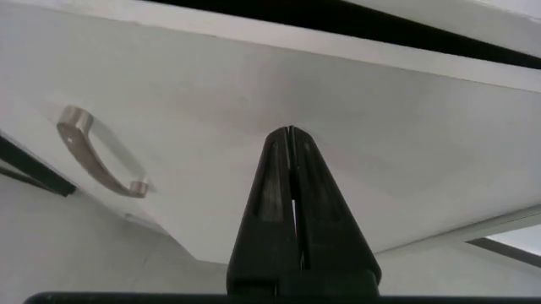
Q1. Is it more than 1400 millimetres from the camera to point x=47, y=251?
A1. nope

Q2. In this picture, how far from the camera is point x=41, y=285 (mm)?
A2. 716

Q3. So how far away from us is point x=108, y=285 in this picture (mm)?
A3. 732

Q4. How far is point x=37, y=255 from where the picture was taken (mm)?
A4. 752

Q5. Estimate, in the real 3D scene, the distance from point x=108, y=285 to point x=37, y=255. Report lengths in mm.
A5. 217

